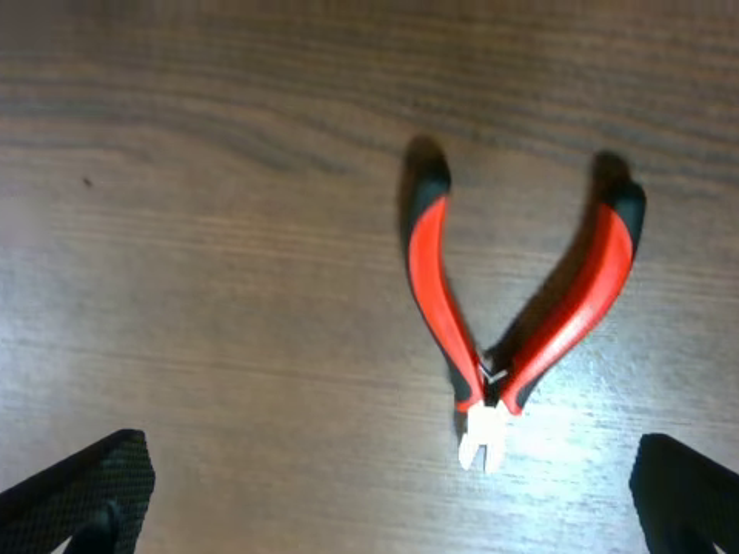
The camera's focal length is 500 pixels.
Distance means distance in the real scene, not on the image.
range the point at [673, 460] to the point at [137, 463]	94mm.
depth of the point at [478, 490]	195mm.
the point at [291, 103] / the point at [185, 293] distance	76mm.
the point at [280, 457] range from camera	200mm.
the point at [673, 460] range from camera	80mm.
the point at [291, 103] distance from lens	148mm.
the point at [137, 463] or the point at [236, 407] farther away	The point at [236, 407].
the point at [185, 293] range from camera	177mm.
